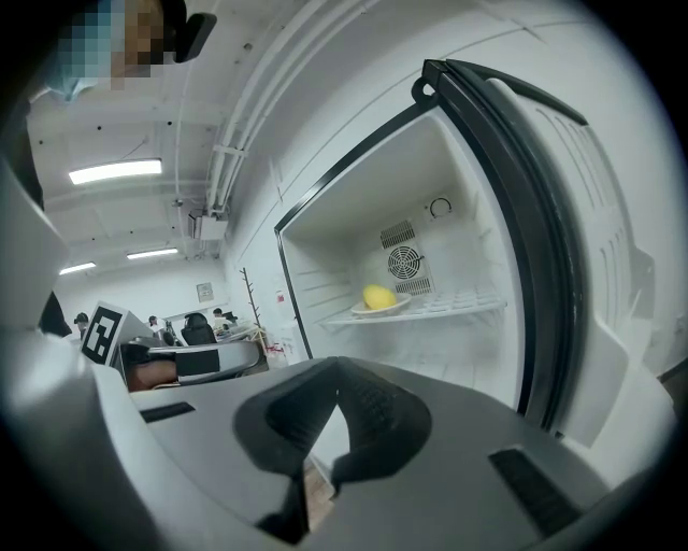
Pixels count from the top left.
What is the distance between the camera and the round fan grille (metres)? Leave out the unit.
0.378
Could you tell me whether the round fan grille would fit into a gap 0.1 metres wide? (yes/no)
yes
